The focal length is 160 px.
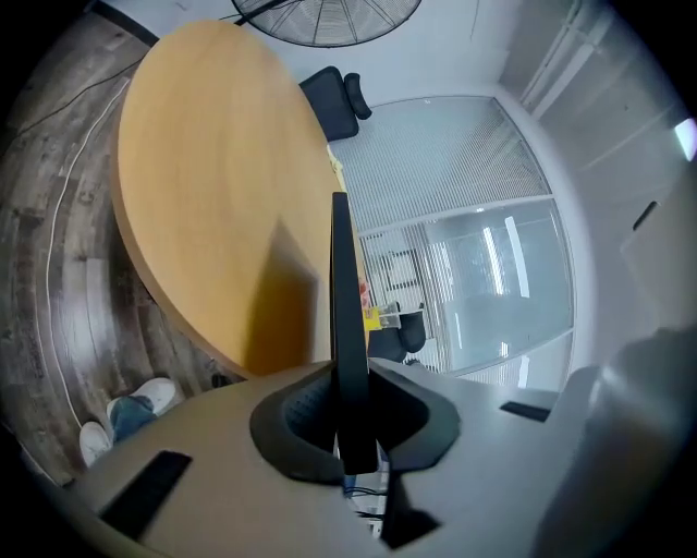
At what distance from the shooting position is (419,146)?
93.1 centimetres

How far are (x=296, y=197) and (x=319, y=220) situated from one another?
0.09 meters

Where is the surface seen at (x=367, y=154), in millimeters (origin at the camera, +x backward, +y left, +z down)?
(-1006, -131, -879)

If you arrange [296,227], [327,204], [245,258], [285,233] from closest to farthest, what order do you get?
[245,258], [285,233], [296,227], [327,204]

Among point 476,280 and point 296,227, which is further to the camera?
point 476,280

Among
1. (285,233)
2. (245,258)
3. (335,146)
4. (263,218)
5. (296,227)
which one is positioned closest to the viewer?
(245,258)

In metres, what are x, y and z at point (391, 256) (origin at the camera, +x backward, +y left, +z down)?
(-1.029, -0.271, -0.136)

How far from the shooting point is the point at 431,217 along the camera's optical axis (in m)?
0.94

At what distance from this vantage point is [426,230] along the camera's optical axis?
3.203 feet

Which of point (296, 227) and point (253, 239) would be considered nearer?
point (253, 239)

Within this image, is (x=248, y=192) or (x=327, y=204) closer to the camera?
(x=248, y=192)

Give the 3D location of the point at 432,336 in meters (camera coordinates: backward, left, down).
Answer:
(-0.984, -0.551, 0.385)

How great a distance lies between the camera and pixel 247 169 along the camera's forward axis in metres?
0.14

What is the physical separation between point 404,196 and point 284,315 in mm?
1075

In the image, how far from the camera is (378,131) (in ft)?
3.23

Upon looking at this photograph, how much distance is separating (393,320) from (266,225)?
49.3 centimetres

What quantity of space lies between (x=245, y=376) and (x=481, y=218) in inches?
52.38

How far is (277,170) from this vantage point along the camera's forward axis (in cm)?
19.5

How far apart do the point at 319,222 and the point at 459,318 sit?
1064 mm

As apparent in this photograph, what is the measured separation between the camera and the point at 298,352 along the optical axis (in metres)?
0.16

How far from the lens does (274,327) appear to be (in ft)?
0.46

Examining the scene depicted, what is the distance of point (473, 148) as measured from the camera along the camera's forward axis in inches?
33.38

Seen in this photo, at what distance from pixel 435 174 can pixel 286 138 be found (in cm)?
106.3
